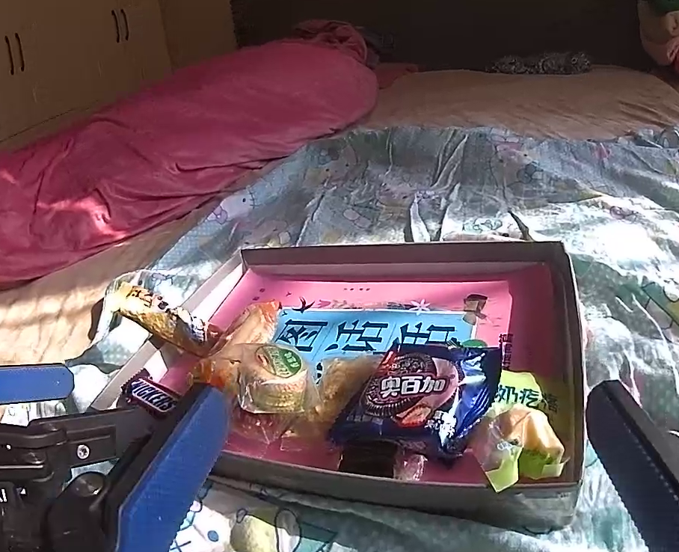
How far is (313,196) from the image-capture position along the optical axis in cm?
61.9

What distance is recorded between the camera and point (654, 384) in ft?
0.721

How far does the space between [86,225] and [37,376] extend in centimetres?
54.5

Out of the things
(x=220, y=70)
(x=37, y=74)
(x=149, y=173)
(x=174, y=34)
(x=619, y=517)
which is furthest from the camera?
(x=174, y=34)

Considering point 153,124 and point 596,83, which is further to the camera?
point 596,83

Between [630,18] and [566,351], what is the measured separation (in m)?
1.942

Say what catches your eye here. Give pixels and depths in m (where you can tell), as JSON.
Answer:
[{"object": "Hello Kitty quilt", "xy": [676, 256], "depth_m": 0.339}, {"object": "blue cookie packet", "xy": [415, 393], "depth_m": 0.212}, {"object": "clear-wrapped pastry", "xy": [273, 379]}, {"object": "pink blanket", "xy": [139, 158], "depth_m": 0.722}, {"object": "green-yellow packet", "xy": [524, 431], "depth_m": 0.189}, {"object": "yellow packet", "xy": [164, 320], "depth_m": 0.333}]

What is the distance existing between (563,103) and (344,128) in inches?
21.15

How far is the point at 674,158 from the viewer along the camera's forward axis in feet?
1.637

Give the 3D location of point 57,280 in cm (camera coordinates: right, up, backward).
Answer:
(-42.8, -1.1, -60.0)

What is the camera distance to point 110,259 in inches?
24.54

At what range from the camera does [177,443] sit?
0.297ft

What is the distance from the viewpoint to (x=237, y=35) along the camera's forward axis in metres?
2.361

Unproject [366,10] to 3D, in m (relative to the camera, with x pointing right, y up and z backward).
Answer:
(0.091, 1.302, -1.989)

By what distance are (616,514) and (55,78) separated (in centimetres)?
282.4

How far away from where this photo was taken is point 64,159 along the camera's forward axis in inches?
27.50

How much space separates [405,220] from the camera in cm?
50.9
